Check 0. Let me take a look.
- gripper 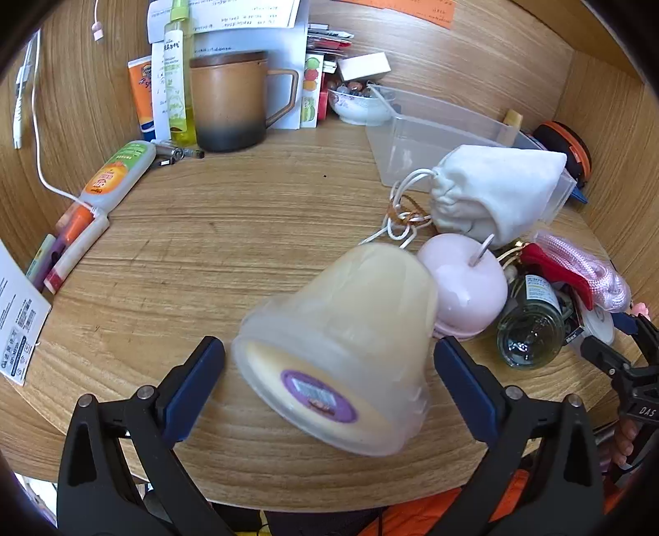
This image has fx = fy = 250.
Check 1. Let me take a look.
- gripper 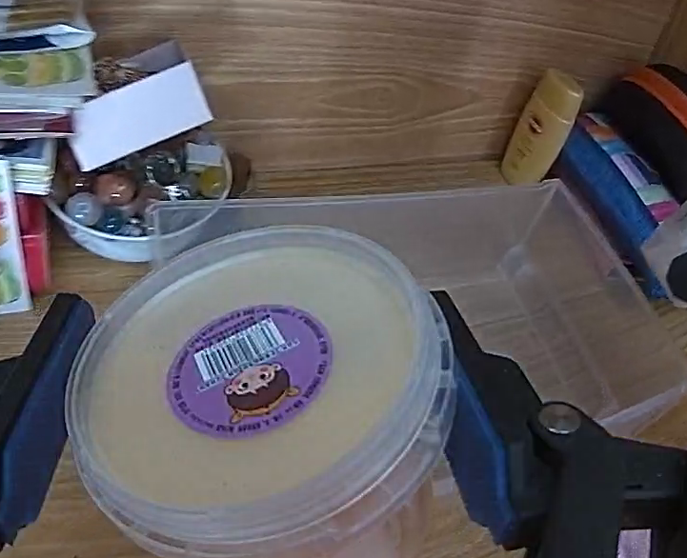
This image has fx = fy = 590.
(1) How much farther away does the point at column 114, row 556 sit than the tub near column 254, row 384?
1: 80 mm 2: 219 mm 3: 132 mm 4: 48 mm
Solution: 3: 132 mm
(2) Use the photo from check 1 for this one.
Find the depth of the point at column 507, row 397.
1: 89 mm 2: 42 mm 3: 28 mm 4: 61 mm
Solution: 1: 89 mm
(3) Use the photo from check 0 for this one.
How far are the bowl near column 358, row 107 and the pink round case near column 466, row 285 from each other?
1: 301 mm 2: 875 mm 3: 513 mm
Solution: 1: 301 mm
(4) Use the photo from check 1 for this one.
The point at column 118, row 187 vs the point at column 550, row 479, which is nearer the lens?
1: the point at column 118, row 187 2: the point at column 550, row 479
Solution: 2: the point at column 550, row 479
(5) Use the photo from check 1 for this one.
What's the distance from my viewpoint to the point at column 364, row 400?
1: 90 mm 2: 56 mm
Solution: 1: 90 mm
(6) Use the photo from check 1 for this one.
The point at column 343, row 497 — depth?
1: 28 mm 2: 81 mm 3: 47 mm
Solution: 2: 81 mm
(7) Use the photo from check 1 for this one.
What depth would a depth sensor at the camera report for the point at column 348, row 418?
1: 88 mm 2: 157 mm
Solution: 1: 88 mm
